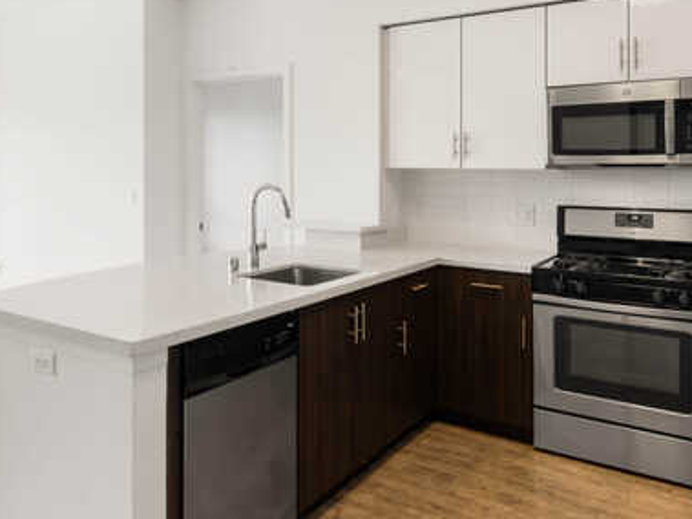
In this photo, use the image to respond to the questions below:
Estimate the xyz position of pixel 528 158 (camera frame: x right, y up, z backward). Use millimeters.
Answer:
(930, 527, -3642)

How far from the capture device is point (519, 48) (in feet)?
11.9

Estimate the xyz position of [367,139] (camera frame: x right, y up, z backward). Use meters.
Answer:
(0.12, 0.72, -4.10)

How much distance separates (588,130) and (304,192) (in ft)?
5.75

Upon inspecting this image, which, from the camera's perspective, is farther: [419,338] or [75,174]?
[75,174]

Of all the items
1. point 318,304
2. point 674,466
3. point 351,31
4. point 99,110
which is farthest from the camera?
point 99,110

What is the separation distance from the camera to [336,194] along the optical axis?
14.0 ft

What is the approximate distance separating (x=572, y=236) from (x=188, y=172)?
266 cm

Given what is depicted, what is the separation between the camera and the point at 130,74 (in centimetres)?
467

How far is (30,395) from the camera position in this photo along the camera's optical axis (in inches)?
76.4

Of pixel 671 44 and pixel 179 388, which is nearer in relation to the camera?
pixel 179 388

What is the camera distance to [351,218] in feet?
13.8

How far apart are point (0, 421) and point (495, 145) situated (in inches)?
108

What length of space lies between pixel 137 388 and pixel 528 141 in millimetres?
2592

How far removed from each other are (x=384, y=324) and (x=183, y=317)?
128 centimetres

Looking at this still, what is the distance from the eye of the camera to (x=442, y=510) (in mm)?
2738

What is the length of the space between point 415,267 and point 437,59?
1279mm

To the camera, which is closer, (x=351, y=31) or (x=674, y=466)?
(x=674, y=466)

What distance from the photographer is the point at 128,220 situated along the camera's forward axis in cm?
479

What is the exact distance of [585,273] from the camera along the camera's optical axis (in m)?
3.19

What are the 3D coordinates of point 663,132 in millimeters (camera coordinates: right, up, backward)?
(1423, 578, -3262)

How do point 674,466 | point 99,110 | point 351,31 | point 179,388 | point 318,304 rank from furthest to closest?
point 99,110, point 351,31, point 674,466, point 318,304, point 179,388

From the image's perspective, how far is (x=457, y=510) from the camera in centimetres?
274
